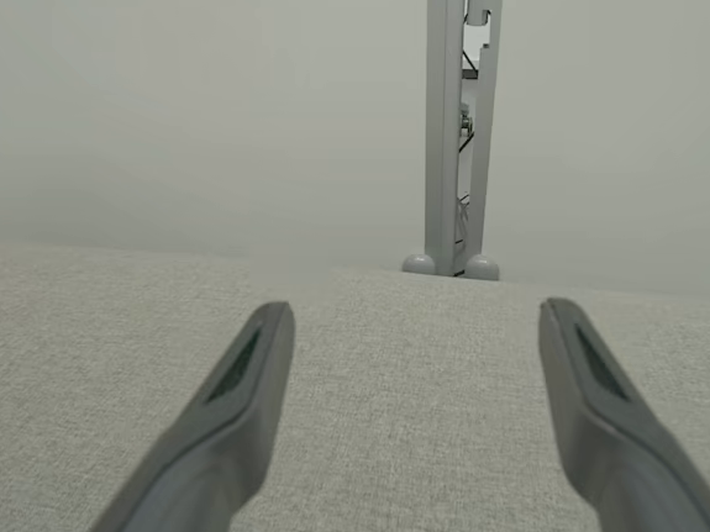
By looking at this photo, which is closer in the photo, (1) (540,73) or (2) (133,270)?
(2) (133,270)

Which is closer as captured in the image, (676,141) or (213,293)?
(213,293)

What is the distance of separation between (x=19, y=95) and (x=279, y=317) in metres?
0.735

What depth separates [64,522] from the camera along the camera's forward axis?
22.5cm

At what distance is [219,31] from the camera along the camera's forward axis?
61.8 cm

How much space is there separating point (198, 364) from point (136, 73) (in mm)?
467

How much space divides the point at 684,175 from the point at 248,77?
0.460 metres

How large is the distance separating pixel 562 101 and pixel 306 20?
10.54 inches

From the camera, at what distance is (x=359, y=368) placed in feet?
0.981

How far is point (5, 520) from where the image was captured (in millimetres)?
228

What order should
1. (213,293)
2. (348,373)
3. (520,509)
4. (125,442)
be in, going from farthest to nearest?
(213,293), (348,373), (125,442), (520,509)

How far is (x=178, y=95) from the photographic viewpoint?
66.3cm

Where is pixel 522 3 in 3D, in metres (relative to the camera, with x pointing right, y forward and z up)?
(0.159, 0.548, 0.249)

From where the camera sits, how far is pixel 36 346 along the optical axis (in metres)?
0.325

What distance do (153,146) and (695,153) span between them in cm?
57.9

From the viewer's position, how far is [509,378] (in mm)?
289

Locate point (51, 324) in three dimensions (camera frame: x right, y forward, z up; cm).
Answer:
(-16.3, 34.6, -3.1)

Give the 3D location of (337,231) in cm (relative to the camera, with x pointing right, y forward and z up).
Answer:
(-1.9, 70.3, 4.0)

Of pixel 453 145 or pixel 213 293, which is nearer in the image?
pixel 213 293

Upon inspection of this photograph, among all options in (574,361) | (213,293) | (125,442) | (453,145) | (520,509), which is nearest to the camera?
(574,361)

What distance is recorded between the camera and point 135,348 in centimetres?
31.9

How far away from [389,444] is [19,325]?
8.64 inches

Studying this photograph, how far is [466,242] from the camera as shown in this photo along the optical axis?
2.251 ft
